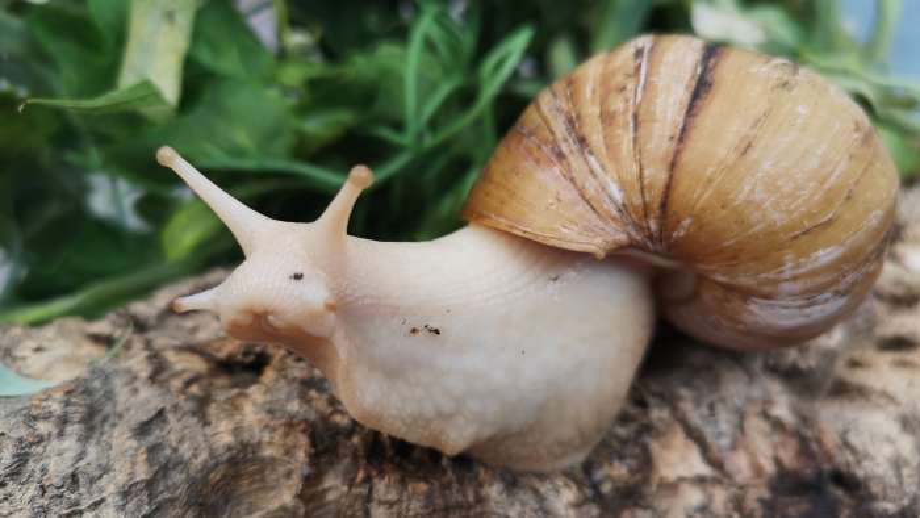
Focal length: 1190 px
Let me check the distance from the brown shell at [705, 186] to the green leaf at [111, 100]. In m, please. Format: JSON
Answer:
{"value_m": 0.100}
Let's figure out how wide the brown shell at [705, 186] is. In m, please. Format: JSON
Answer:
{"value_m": 0.044}
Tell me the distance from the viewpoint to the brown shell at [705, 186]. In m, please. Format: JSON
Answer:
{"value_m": 0.184}
